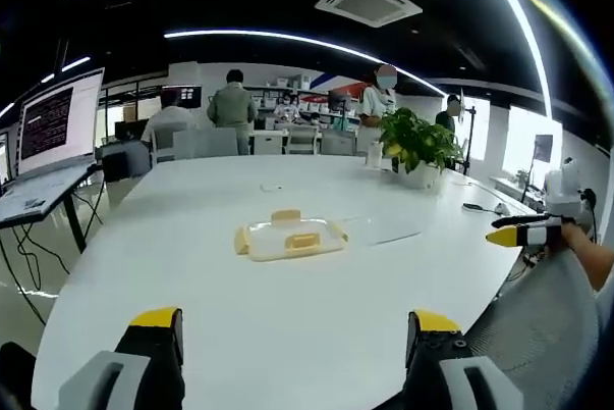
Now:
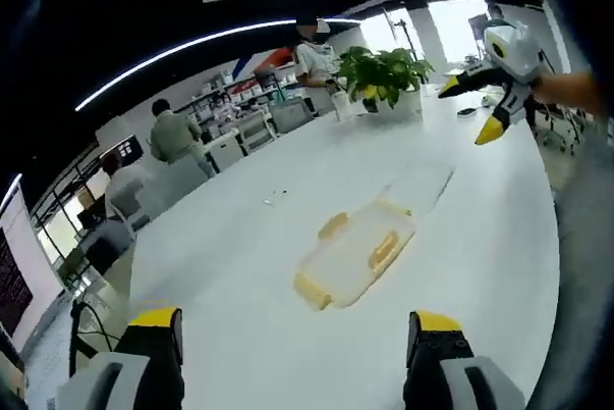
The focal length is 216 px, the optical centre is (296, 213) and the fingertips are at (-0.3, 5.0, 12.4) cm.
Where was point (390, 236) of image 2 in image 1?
[312, 235]
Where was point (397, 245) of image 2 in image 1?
[318, 246]
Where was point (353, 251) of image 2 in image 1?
[282, 231]
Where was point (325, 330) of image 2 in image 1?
[231, 268]
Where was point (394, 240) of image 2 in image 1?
[315, 239]
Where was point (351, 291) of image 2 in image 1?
[265, 254]
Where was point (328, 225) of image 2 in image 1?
[280, 213]
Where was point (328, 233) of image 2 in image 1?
[278, 218]
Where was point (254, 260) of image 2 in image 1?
[224, 212]
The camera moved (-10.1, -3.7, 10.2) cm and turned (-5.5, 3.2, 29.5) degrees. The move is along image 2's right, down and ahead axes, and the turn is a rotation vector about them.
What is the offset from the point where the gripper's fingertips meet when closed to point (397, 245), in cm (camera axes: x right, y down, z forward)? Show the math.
In image 1: (318, 246)
Lens distortion: too large to triangulate
Estimated depth ≈ 26.3 cm
Right of the camera ≈ 13.4 cm
Down from the camera ≈ 4.3 cm
From the fingertips = (right, down, depth) - fingertips = (13.4, 4.3, 26.3) - (-0.3, 5.0, 12.4) = (13.7, -0.7, 13.9) cm
Between the fingers? no
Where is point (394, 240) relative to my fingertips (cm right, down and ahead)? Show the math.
In image 1: (315, 239)
Lens distortion: too large to triangulate
Estimated depth ≈ 25.5 cm
Right of the camera ≈ 12.5 cm
Down from the camera ≈ 3.5 cm
From the fingertips = (right, down, depth) - fingertips = (12.5, 3.5, 25.5) - (-0.3, 5.0, 12.4) = (12.8, -1.5, 13.1) cm
Between the fingers? no
